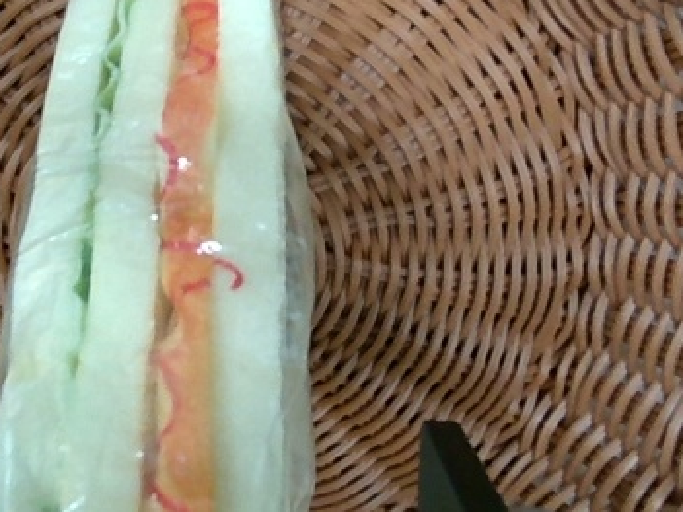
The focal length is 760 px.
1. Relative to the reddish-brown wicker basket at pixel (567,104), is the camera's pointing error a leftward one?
yes
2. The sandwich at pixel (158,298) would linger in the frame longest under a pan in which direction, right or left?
left
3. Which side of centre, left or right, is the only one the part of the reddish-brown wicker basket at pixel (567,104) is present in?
right
